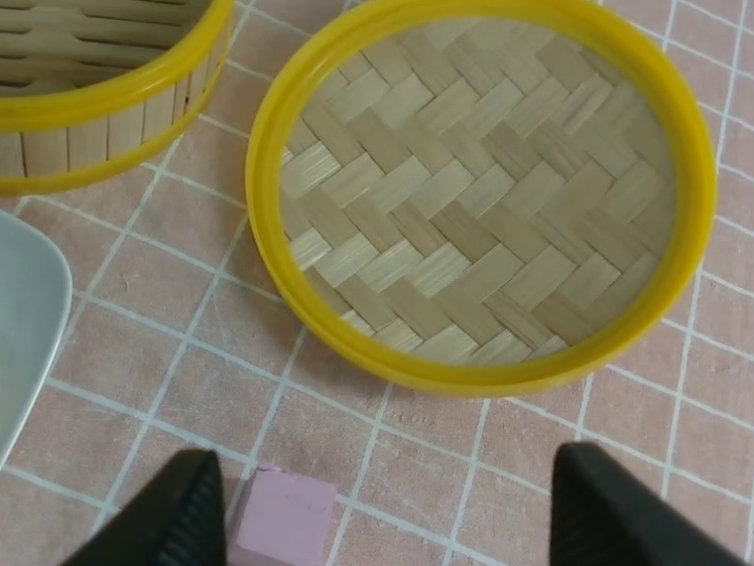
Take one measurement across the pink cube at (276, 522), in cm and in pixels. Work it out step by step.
Real size ~ 3.7 cm
Edges: (237, 512), (327, 537)
Apparent size = sqrt((327 - 237)**2 + (537 - 512)**2) = 93 px
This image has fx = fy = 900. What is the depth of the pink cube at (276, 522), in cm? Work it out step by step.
Distance = focal length * real size / apparent size = 900 * 3.7 / 93 = 35.8 cm
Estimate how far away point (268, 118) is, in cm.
46.0
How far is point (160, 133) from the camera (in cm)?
44.2
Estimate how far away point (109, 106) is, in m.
0.394
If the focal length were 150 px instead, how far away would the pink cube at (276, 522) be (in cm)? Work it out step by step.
Distance = focal length * real size / apparent size = 150 * 3.7 / 93 = 6.0 cm
